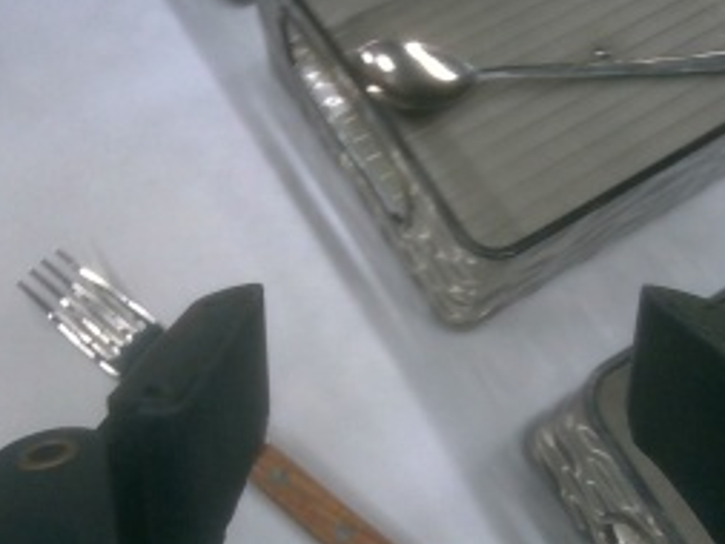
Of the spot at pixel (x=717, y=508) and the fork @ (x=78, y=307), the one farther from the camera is the fork @ (x=78, y=307).
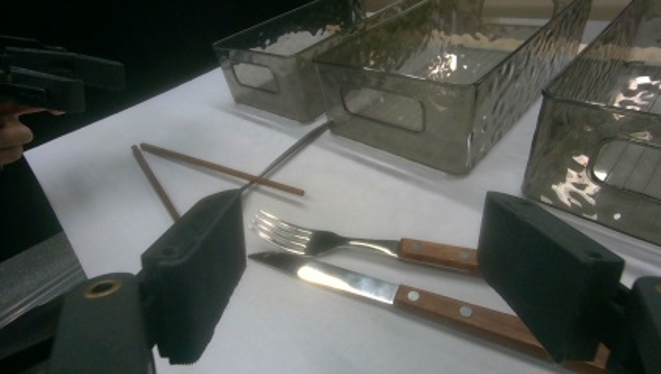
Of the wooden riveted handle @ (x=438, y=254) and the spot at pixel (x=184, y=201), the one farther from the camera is the spot at pixel (x=184, y=201).
